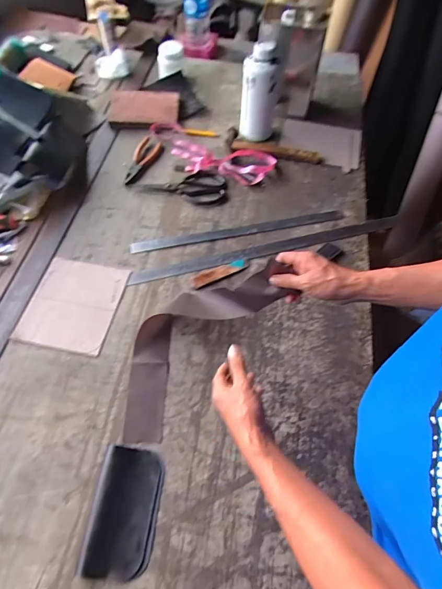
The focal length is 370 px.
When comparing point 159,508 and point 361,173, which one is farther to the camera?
point 361,173

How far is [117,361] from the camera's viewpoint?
26.64 inches

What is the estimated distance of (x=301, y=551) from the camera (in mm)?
362

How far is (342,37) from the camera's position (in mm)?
1668

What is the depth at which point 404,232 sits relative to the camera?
1.865 m

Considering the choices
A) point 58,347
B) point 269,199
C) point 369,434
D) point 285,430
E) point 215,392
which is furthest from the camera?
point 269,199

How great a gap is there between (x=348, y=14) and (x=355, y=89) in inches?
25.51

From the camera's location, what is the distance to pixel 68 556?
51.5cm

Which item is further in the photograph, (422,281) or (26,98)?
(26,98)

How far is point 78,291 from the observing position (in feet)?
2.445

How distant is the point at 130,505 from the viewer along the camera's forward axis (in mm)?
542

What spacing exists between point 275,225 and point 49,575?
2.410 ft

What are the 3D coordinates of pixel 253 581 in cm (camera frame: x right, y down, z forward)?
(4.4, 38.8, 50.6)

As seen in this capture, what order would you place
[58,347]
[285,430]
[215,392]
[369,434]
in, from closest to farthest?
[369,434] < [215,392] < [285,430] < [58,347]

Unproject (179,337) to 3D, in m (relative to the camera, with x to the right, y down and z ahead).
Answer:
(-0.078, 0.079, 0.699)

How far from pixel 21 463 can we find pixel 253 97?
0.890 meters

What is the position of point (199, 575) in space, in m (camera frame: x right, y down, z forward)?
(-0.029, 0.382, 0.509)

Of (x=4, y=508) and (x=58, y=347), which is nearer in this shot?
(x=4, y=508)

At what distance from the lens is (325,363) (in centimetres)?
68.3

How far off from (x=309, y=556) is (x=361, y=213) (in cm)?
73.3

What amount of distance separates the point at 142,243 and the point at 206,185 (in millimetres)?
226

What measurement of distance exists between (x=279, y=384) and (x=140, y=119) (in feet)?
2.630

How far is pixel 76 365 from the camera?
0.665 m
